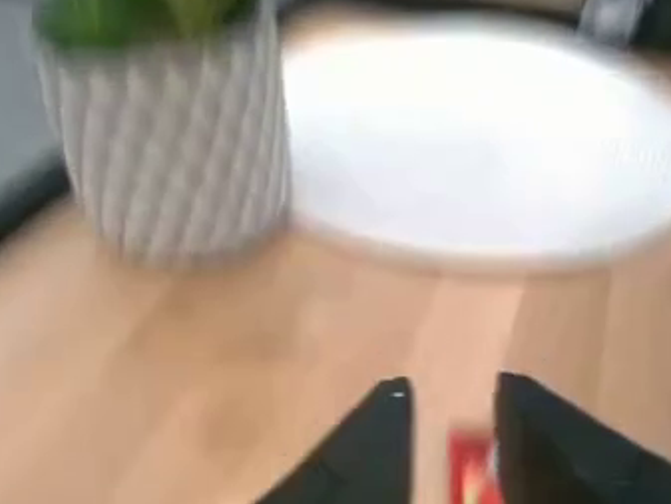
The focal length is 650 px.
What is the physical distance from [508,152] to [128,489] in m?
0.345

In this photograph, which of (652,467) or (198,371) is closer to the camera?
(652,467)

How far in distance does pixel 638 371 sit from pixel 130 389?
254 millimetres

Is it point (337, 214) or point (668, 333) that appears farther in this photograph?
point (337, 214)

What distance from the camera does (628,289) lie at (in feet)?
1.188

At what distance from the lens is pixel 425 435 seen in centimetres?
29.2

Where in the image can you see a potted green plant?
[166, 114]

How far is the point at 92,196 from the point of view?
1.211 ft

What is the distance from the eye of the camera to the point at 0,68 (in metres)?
2.783

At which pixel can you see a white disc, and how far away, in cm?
[502,144], 48.9 cm

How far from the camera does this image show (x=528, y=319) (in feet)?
1.137

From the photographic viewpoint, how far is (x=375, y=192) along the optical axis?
0.441 m

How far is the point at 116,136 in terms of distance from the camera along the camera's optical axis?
0.331 metres

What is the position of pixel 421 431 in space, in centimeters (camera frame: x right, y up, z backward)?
(4.0, -8.3, -29.4)

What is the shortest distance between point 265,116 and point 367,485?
12.39 inches

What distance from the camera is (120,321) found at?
0.356 m

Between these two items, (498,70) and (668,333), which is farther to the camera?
(498,70)

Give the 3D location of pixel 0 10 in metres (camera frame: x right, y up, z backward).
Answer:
(-1.603, 1.158, -3.281)

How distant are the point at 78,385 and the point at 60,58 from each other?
157mm
